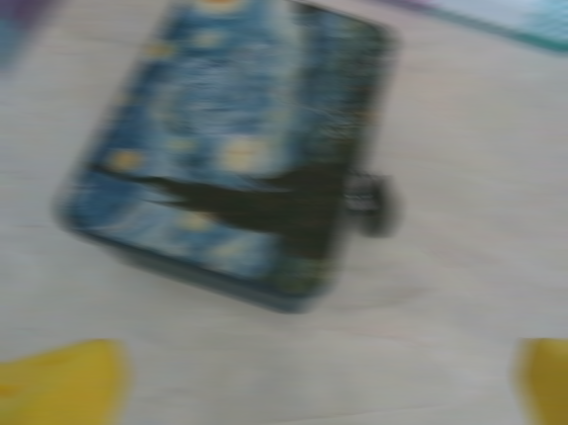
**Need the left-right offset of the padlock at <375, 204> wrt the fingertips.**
3.5 centimeters to the right

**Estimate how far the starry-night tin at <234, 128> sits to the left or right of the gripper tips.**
4.3 centimeters to the left

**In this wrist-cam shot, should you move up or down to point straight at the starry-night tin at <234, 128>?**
up

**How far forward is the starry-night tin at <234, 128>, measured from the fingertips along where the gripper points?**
about 13.3 centimeters

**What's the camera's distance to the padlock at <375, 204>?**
about 24.5 centimeters

